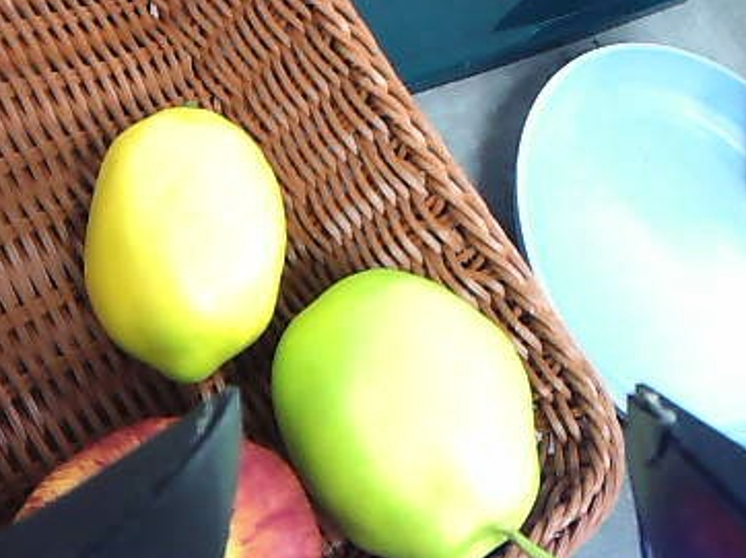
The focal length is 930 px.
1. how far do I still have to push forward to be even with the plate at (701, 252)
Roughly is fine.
11in
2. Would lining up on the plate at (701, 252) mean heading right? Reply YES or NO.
YES
